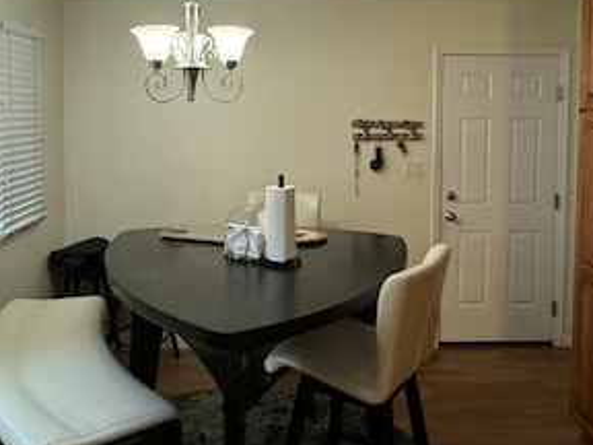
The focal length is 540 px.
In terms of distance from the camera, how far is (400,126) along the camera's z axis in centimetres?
369

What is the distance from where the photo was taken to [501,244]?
3.91m

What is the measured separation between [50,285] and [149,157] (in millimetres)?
992

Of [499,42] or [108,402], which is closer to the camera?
[108,402]

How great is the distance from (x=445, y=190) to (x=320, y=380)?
2.30 m

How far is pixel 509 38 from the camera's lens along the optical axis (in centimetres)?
362

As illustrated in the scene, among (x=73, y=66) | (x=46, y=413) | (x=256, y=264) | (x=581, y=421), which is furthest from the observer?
(x=73, y=66)

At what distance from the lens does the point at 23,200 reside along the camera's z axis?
9.45 feet

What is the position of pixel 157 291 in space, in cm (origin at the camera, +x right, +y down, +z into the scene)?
(-43, 20, 170)

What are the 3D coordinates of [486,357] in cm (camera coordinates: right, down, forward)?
(123, 83, 384)

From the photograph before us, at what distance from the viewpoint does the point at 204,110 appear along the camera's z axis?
353cm

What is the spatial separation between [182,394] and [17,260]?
46.4 inches

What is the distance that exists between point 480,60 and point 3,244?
313 centimetres

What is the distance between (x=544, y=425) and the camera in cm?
305

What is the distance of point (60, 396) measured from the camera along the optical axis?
1530 millimetres

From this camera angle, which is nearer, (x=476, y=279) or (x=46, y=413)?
(x=46, y=413)

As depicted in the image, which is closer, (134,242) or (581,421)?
(134,242)

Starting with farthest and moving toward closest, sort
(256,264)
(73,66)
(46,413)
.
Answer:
(73,66) → (256,264) → (46,413)

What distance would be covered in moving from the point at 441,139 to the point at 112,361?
271 centimetres

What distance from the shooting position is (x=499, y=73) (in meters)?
3.66

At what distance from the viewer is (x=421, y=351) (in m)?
1.89

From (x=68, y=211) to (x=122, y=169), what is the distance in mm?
450

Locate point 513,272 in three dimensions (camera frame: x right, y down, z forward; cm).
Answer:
(148, 30, 395)
